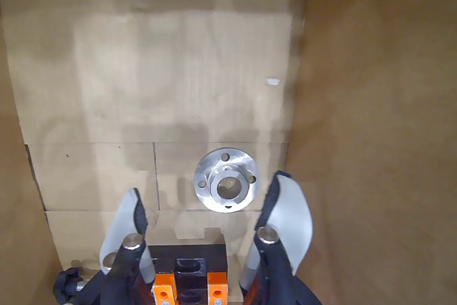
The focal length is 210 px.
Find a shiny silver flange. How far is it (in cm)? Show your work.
Location: (227, 183)
Opposite edges: (194, 180), (259, 180)
Span in the image = 259 - 194 = 65 px
True span ~ 5.7 cm
Depth = focal length * true span / span in the image = 210 * 5.7 / 65 = 18.4 cm
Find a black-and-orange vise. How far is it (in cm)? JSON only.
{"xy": [188, 264], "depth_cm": 19.1}
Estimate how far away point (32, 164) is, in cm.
17.9
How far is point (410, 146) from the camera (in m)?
0.064
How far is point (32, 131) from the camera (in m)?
0.169
